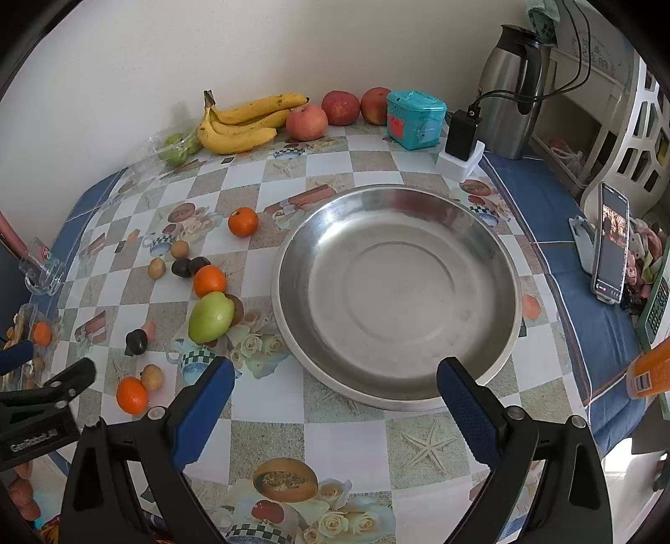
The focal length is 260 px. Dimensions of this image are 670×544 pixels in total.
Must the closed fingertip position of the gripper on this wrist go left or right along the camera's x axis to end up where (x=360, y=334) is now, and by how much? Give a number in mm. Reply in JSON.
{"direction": "right", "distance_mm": 23}

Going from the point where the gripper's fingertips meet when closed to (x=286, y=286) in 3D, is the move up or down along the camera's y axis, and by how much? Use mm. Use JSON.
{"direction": "up", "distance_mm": 38}

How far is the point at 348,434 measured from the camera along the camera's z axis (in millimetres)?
183

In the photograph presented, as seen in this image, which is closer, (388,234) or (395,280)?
(395,280)

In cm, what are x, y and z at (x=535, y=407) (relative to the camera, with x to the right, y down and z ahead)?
(19.4, 11.5, 16.9)

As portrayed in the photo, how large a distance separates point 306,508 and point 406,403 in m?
0.118

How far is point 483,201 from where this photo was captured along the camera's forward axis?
0.299 meters

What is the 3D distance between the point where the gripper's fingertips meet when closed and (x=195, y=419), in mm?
77

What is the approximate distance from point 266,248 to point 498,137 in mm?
455

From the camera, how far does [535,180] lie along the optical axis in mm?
329

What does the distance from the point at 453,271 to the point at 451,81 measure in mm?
481

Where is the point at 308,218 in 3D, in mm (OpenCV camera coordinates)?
(-26, -72, 257)

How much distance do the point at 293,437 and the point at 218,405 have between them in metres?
0.123

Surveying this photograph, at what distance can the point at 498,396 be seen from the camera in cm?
18.2

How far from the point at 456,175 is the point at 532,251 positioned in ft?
0.499

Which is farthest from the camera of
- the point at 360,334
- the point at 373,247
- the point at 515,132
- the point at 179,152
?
the point at 179,152

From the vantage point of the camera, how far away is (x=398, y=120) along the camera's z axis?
1.092 feet

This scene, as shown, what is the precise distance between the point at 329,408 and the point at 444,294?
0.502 ft

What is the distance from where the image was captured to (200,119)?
1.428ft

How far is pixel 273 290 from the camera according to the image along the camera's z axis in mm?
218

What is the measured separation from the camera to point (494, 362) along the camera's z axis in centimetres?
17.0

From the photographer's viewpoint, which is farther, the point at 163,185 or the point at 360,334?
the point at 163,185

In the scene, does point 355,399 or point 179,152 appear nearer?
point 355,399

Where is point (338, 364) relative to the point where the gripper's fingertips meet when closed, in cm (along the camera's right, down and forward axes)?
(0.3, 2.7, 7.8)

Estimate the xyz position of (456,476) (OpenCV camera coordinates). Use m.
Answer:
(0.100, 0.155, 0.150)

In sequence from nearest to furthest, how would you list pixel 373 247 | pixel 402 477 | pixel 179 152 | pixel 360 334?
pixel 402 477, pixel 360 334, pixel 373 247, pixel 179 152

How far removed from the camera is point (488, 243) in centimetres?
23.5
